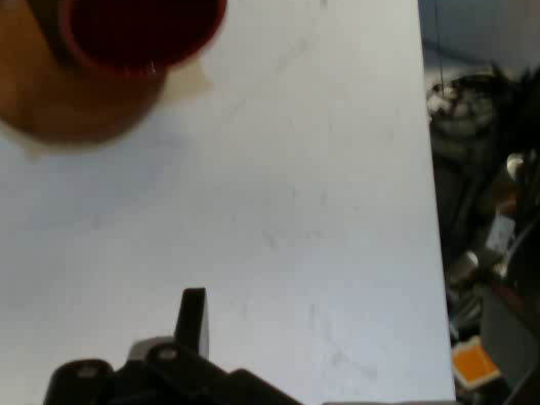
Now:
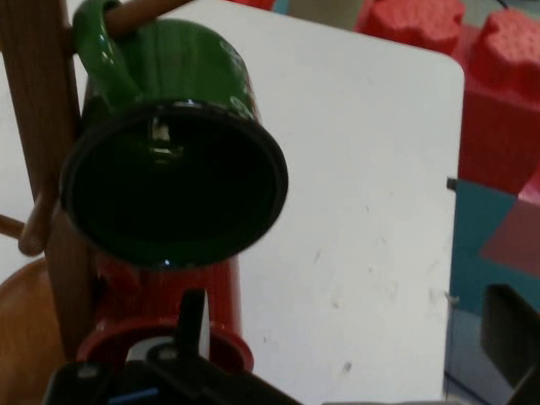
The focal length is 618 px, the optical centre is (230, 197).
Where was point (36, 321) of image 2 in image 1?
[18, 41]
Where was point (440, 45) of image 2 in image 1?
out of view
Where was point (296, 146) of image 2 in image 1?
out of view
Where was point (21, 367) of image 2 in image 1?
[20, 83]
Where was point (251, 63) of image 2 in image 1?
out of view
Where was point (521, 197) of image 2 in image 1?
out of view
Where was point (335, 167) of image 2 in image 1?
out of view
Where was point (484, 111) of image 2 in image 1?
out of view
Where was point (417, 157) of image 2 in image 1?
out of view
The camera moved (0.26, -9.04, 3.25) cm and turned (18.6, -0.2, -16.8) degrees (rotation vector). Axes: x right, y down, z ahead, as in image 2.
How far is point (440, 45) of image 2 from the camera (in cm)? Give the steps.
In image 1: out of view, so can't triangulate
Estimated depth ≈ 78.4 cm
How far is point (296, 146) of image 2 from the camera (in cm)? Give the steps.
In image 1: out of view, so can't triangulate
Estimated depth ≈ 58.5 cm
